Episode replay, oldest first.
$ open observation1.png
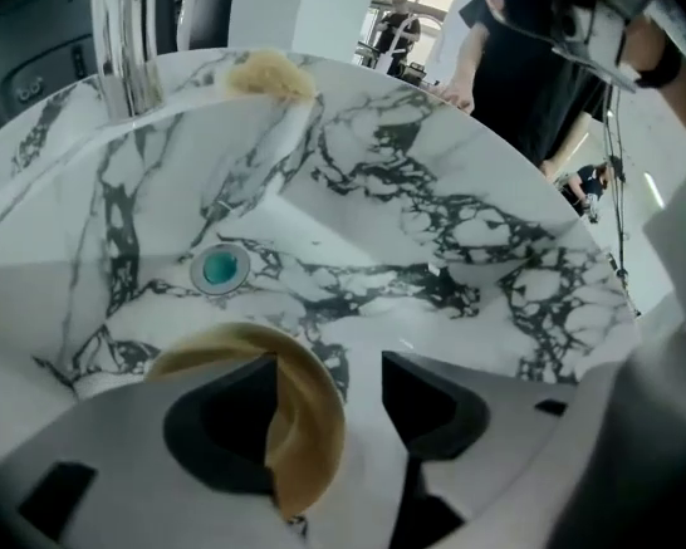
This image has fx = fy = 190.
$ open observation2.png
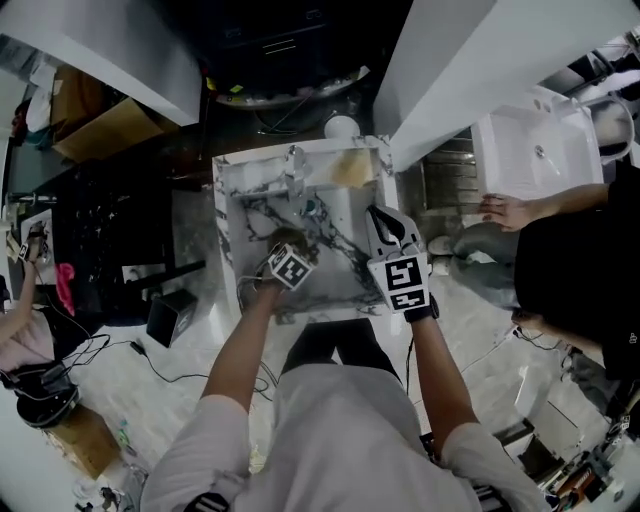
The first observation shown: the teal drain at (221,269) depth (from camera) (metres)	0.160
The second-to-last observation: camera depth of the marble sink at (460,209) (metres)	0.186
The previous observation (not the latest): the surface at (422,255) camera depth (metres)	0.235
